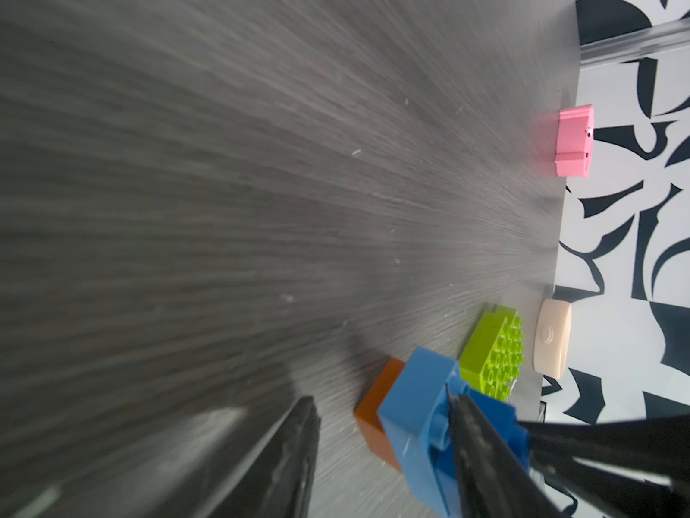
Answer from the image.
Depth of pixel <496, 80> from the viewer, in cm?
About 20.3 cm
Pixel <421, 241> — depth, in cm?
About 15.0 cm
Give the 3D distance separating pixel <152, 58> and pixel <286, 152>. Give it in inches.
About 1.4 in
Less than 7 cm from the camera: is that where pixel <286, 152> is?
No
